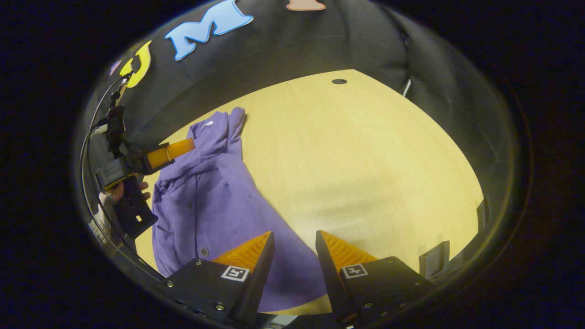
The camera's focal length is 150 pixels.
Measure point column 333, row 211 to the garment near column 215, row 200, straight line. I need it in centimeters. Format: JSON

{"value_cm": 21.7}

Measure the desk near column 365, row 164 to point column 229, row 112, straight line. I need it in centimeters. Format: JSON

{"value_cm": 51.1}

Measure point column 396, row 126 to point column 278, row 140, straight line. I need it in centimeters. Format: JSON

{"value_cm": 26.6}

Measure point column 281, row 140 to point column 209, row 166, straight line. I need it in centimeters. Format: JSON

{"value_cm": 17.9}

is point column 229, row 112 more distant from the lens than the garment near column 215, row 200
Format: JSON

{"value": true}

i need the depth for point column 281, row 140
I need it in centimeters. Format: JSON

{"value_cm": 31.4}

